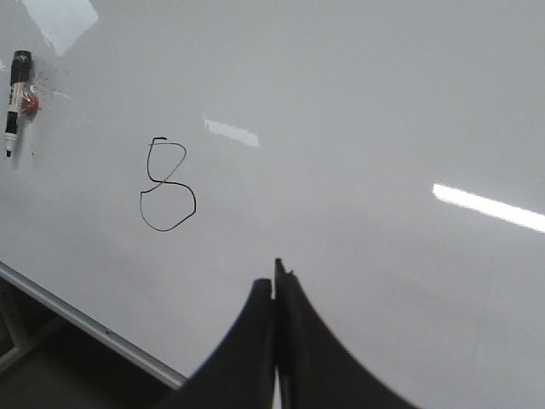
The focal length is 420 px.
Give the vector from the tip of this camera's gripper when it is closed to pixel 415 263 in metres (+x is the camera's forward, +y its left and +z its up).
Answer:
(0.243, -0.122, -0.027)

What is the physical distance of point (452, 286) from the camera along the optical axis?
346 millimetres

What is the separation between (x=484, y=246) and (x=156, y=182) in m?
0.338

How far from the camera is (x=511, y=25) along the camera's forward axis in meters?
0.342

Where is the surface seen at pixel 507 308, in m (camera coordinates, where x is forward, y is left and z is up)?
(0.329, -0.185, -0.088)

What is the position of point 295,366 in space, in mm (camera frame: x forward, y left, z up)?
(76, -5, -31)

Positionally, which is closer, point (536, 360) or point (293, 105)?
point (536, 360)

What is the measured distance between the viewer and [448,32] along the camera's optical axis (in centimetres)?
36.1

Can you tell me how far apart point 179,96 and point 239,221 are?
0.161 metres

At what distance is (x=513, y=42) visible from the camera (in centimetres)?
34.1

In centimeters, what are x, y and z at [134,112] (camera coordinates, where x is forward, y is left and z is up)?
(49.8, 15.9, 9.7)

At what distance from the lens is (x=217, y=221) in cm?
44.4

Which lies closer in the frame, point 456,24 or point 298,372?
point 298,372

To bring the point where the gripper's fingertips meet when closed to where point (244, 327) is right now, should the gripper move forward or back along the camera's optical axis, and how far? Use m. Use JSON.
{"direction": "back", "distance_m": 0.031}

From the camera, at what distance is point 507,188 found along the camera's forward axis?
336 mm

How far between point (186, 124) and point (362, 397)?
43.3 cm

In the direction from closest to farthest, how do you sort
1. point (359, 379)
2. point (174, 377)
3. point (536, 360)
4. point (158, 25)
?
point (359, 379) → point (536, 360) → point (174, 377) → point (158, 25)

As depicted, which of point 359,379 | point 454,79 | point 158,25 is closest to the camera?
point 359,379

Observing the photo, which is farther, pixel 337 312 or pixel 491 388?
pixel 337 312

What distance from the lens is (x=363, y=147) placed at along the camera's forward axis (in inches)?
15.21

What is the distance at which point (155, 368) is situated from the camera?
1.511 feet

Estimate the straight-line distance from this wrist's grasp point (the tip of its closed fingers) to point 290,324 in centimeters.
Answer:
2.8

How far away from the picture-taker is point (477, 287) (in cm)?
33.9

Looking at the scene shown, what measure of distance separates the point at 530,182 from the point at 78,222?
482mm

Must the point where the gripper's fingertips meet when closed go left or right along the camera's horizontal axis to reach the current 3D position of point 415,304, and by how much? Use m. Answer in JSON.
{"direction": "right", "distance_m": 0.120}

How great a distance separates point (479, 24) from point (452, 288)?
0.220 meters

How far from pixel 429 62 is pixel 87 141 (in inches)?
15.82
